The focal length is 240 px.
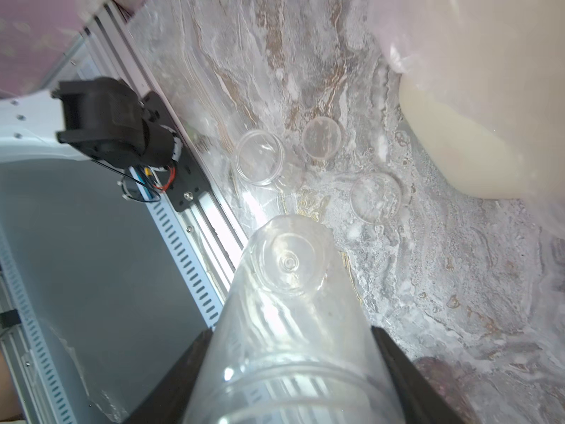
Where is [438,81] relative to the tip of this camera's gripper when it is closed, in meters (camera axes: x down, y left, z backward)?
(-0.122, -0.090, -0.041)

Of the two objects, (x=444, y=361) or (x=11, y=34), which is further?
(x=11, y=34)

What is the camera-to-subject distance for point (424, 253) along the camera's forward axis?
0.973ft

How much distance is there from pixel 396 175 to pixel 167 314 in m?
0.41

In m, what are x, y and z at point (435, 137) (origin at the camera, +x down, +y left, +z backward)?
(-0.072, -0.160, -0.242)

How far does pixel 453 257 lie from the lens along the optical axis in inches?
11.30

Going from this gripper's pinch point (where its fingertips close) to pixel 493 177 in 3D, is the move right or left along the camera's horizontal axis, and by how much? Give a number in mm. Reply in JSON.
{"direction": "right", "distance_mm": 170}

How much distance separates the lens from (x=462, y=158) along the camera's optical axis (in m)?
0.22

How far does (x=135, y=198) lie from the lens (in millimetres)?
425

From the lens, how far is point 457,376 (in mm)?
285

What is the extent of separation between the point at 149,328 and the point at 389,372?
0.45 m

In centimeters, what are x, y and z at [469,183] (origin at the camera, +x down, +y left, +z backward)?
(-2.7, -19.1, -23.6)

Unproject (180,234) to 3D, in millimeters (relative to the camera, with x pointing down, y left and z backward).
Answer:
(33, 168, -400)

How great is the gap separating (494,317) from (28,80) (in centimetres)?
87.5

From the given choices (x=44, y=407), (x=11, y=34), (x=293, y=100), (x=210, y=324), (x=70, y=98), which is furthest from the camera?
(x=44, y=407)

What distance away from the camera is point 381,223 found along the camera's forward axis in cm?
31.2

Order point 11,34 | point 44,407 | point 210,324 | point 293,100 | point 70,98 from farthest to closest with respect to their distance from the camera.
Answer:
point 44,407
point 11,34
point 210,324
point 293,100
point 70,98

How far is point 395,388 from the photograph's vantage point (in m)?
0.07

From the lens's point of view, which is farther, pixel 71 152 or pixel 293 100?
pixel 293 100

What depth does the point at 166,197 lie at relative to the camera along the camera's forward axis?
0.41 metres

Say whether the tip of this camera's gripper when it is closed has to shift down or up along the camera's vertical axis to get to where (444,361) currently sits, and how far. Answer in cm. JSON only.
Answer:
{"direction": "down", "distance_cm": 12.2}

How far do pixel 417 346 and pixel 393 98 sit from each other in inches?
11.83

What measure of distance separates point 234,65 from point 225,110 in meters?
0.07

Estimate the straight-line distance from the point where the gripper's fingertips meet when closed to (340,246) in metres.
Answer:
0.24

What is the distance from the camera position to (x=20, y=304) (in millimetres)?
508

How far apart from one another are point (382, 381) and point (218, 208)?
0.34 m

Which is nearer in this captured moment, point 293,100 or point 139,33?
point 293,100
